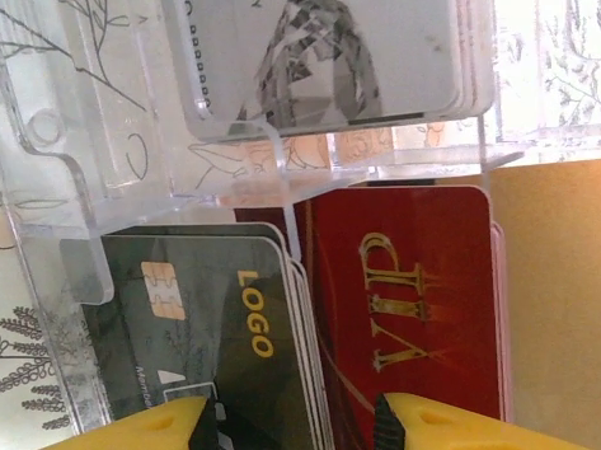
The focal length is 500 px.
the dark grey card at [205, 331] vert. offset from the tool axis, wrist cam (cm; positive means down) = -1.9
gripper lateral delta to the dark grey card at [205, 331] (cm; use signs: + is left) = 1.6
TCP lateral offset to the credit cards at [263, 306] (cm; positive means left) = 0.5
